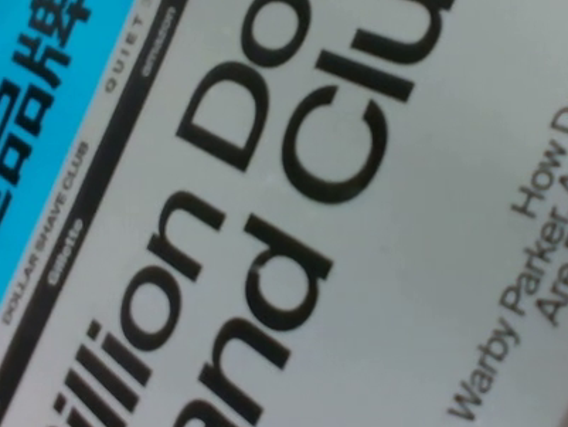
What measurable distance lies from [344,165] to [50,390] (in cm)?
7.8

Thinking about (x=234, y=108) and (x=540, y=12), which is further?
(x=234, y=108)

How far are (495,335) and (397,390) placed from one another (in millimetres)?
17

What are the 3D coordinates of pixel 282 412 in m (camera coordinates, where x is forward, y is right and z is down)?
(0.132, 0.000, 0.030)

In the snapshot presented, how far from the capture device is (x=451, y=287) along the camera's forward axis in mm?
117

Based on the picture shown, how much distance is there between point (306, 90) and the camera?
13.8 cm

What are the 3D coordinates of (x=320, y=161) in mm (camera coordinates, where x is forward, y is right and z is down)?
(134, 6, -8)

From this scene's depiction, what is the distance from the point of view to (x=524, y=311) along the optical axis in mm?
110

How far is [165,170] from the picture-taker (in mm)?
157

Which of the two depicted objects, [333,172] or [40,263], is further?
[40,263]

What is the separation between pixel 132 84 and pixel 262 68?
0.111 ft

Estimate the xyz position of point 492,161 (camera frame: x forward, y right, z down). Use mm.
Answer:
(116, 28, -7)

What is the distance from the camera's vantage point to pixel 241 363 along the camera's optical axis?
138mm

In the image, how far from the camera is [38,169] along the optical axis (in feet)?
0.600

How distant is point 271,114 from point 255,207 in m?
0.016

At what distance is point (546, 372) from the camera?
0.353 feet

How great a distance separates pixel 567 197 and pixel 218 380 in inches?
2.51

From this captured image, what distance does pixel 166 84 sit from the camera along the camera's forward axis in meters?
0.161

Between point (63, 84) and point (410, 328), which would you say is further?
point (63, 84)

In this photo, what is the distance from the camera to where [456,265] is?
0.383 ft
